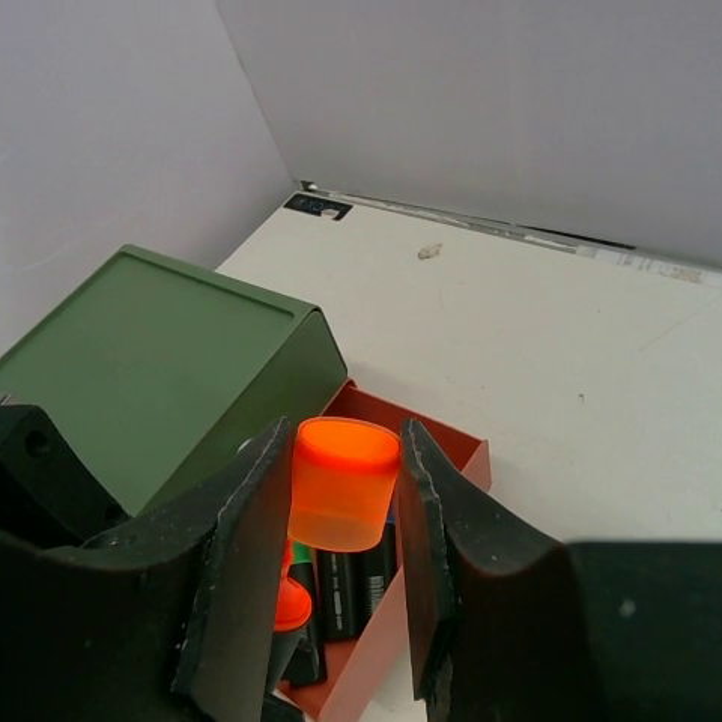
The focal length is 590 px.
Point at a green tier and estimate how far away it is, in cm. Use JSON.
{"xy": [146, 354], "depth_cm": 37.5}
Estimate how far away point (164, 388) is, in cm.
35.1
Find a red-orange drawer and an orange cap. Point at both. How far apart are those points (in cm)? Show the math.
Red-orange drawer: at (455, 438), depth ~ 39.3 cm
Orange cap: at (343, 489), depth ~ 13.6 cm
Offset across the image ~ 6.4 cm
Depth offset = 39.3 - 13.6 = 25.7 cm
Distance = sqrt(offset across the image**2 + depth offset**2) = sqrt(6.4**2 + 25.7**2) = 26.5 cm
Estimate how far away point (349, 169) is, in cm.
80.8
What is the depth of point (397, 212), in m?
0.767
